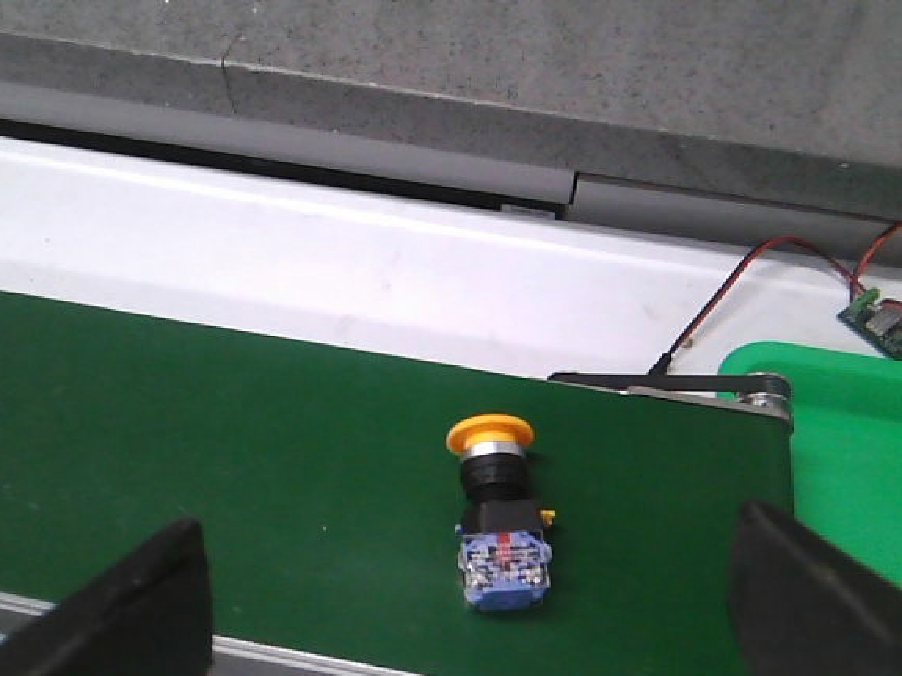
The Euclidean distance from the gripper fingertips to the button at column 498, row 512 is 192 millimetres.
The Euclidean distance from the gripper fingertips to the light green tray at column 876, row 455 is 392 millimetres.
